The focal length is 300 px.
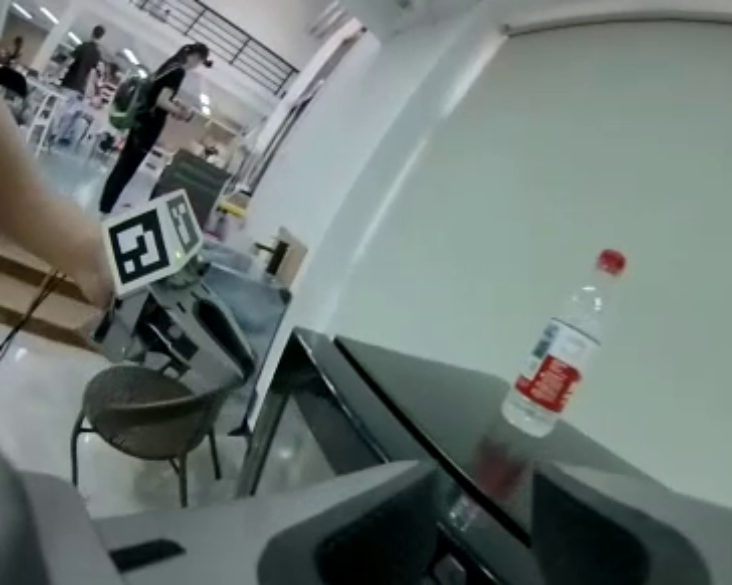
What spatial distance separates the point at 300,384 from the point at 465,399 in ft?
0.568

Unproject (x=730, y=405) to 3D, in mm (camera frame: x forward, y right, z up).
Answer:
(279, 693, -225)

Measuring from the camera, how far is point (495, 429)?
10.03 inches

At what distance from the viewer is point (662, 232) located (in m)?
0.493

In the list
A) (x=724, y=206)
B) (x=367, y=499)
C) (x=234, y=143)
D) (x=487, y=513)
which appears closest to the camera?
(x=367, y=499)

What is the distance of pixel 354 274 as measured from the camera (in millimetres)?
1548

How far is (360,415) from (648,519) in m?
0.177

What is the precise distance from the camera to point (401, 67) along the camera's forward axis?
161.8 centimetres

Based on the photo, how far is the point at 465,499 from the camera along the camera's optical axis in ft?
0.474

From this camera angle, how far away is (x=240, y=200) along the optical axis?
3860 mm

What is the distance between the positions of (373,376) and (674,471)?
2.207ft

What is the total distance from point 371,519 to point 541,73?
1.551 meters

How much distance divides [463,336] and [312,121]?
8.685ft

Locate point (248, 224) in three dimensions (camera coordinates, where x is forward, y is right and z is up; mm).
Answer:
(3169, -1192, 674)

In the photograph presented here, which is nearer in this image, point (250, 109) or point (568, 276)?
point (568, 276)

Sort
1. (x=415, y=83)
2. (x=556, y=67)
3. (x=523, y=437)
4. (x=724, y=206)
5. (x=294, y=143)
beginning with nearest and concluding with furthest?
(x=523, y=437) → (x=724, y=206) → (x=556, y=67) → (x=415, y=83) → (x=294, y=143)

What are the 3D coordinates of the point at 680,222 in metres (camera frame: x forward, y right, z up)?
(0.459, 0.729, 0.198)

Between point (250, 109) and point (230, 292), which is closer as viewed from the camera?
point (230, 292)

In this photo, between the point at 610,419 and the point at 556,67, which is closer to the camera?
the point at 610,419

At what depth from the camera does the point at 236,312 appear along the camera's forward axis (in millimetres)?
1371

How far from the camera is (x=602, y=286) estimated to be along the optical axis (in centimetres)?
26.3

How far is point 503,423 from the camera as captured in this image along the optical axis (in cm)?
27.6

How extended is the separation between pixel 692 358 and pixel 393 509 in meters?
0.726
